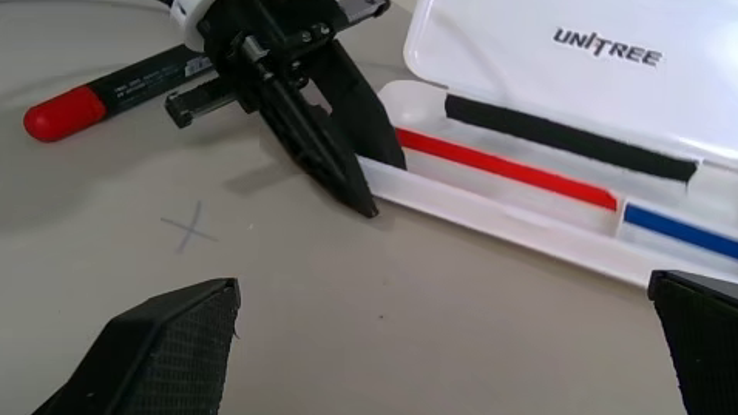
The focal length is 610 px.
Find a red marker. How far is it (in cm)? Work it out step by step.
Position in the image: (118, 93)
Edge pixels: (108, 75), (124, 110)
Size in the image = √((124 - 108)² + (110 - 75)²) = 38 px
Physical size ≈ 1.8 cm
Depth = focal length × physical size / size in the image = 610 × 1.8 / 38 = 28.9 cm
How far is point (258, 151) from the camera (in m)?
0.289
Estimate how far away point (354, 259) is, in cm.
23.6
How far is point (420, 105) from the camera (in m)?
0.324
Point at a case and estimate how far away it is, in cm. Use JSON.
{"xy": [673, 59], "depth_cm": 28.2}
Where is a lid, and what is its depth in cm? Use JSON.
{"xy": [609, 39], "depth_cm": 28.9}
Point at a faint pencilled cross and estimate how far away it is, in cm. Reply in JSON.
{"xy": [189, 229], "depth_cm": 24.5}
